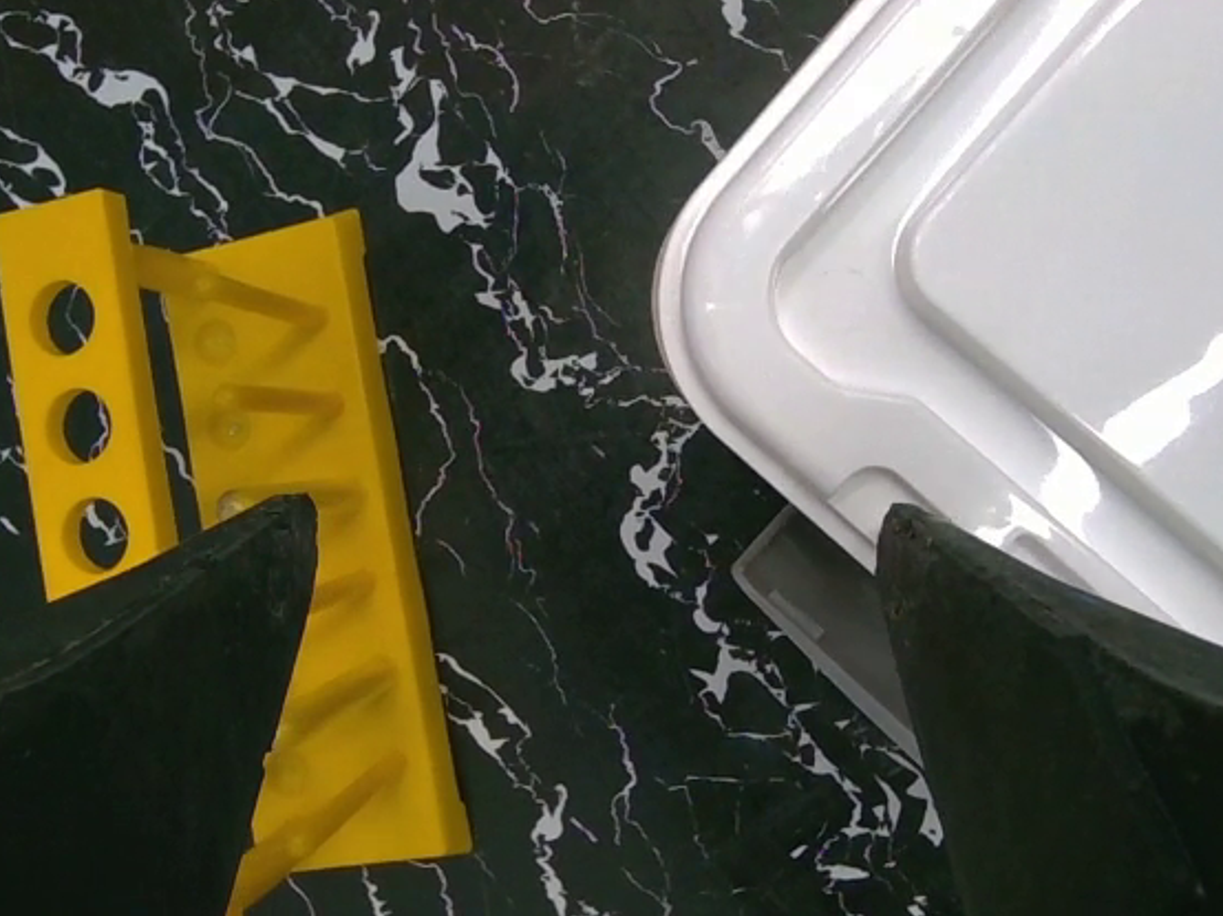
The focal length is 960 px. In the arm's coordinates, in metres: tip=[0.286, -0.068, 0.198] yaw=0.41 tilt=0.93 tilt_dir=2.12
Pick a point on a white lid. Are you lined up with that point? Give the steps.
White lid: at (1102, 164)
Spot straight below the gripper: (693, 480)
Gap right in the image: about 0.082 m
Gap up in the image: about 0.059 m
Image right, in the arm's axes = (cos(yaw), sin(yaw)) = (cos(0.41), sin(0.41)) = (0.917, 0.399)
Image up, in the arm's axes = (-sin(yaw), cos(yaw)) = (-0.399, 0.917)
Move = gap right * image right + gap up * image up = 0.082 * (0.917, 0.399) + 0.059 * (-0.399, 0.917) = (0.052, 0.087) m
Target = tip + move = (0.286, -0.068) + (0.052, 0.087) = (0.338, 0.019) m
Length of the move = sqrt(0.052^2 + 0.087^2) = 0.101 m
Lined up (within 0.02 m)? 0.101 >= 0.02, so no
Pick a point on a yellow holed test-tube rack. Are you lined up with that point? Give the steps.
Yellow holed test-tube rack: at (263, 294)
Spot straight below the gripper: (693, 480)
Gap right in the image: about -0.133 m
Gap up in the image: about 0.059 m
Image right, in the arm's axes = (cos(yaw), sin(yaw)) = (cos(0.41), sin(0.41)) = (0.917, 0.399)
Image up, in the arm's axes = (-sin(yaw), cos(yaw)) = (-0.399, 0.917)
Move = gap right * image right + gap up * image up = -0.133 * (0.917, 0.399) + 0.059 * (-0.399, 0.917) = (-0.146, 0.001) m
Target = tip + move = (0.286, -0.068) + (-0.146, 0.001) = (0.140, -0.067) m
Length of the move = sqrt((-0.146)^2 + 0.001^2) = 0.146 m
Lined up (within 0.02 m)? 0.146 >= 0.02, so no
